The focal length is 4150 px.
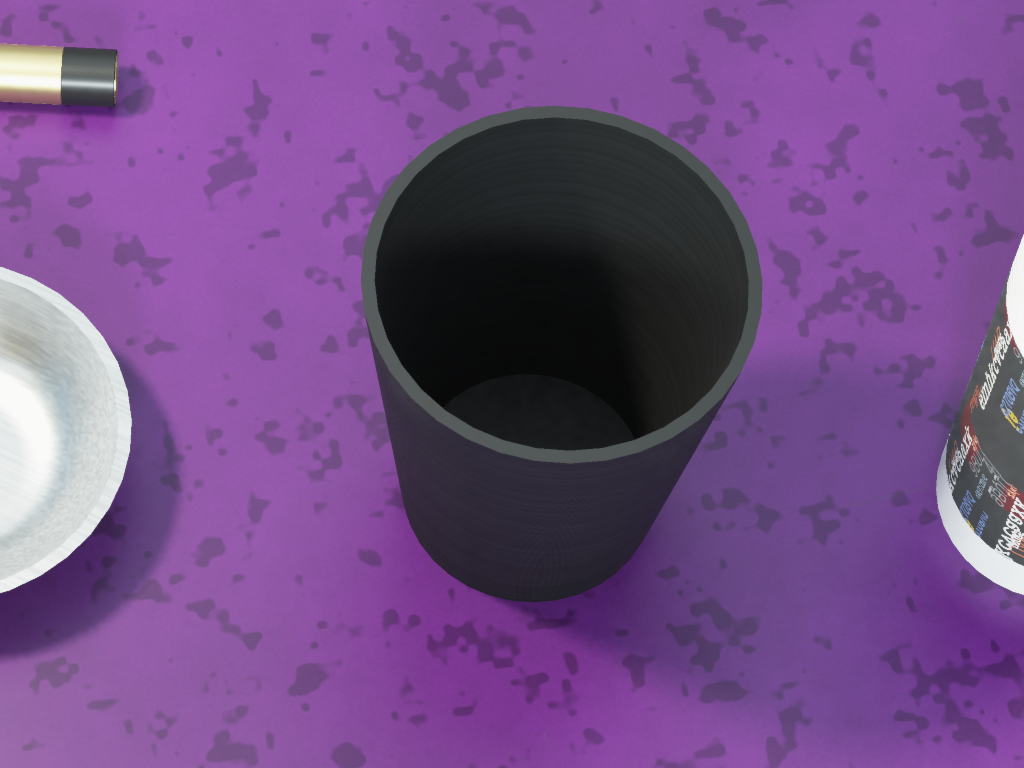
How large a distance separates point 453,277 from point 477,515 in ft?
0.20

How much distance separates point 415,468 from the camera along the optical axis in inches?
36.54

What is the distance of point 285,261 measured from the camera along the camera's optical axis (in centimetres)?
101.4

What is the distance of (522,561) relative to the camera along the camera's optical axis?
3.108 feet

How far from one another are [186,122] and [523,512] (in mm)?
171

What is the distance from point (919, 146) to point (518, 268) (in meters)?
0.13

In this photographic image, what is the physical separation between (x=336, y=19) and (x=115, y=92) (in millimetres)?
62

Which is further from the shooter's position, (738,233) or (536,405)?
(536,405)

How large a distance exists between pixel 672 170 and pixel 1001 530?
0.403 feet

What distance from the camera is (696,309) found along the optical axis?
93.8cm

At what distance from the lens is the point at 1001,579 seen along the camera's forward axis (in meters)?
0.98

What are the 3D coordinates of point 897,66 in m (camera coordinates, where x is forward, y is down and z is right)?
(1.049, -0.080, 0.097)

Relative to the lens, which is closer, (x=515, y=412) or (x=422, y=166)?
(x=422, y=166)

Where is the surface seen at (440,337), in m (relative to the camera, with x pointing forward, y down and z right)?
(0.969, -0.011, -0.017)

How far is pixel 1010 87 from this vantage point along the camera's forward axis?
1.05 meters

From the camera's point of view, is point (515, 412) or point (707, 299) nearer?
point (707, 299)

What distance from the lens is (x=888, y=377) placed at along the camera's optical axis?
1010mm

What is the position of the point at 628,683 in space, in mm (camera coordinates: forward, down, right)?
(971, 70, 27)

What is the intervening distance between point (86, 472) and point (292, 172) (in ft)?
0.33

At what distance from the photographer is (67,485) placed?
975 mm

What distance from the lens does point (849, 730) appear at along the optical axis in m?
0.97
